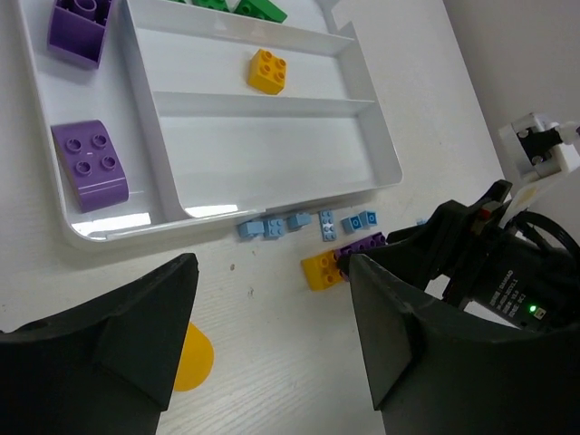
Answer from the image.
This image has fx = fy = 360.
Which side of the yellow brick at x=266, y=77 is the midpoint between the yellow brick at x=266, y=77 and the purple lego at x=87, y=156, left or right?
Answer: left
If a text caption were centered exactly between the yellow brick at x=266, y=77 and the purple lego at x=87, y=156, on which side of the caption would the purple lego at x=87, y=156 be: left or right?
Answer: left
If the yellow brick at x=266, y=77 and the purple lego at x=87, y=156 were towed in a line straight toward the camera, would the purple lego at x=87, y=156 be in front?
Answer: yes
